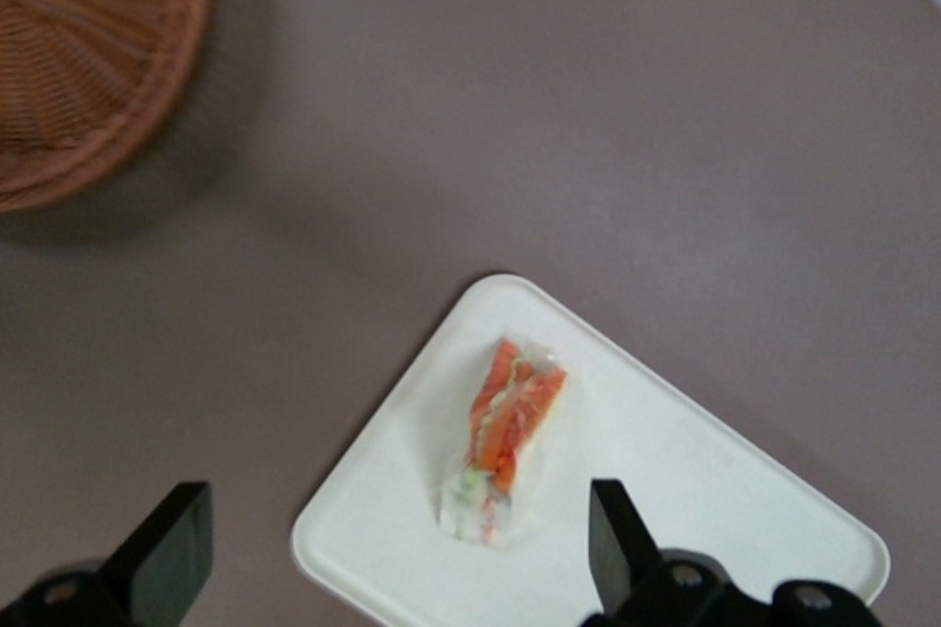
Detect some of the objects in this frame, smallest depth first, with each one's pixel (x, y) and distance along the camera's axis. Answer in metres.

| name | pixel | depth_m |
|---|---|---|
| plastic wrapped sandwich | [483, 501] | 0.462 |
| white rectangular tray | [370, 535] | 0.466 |

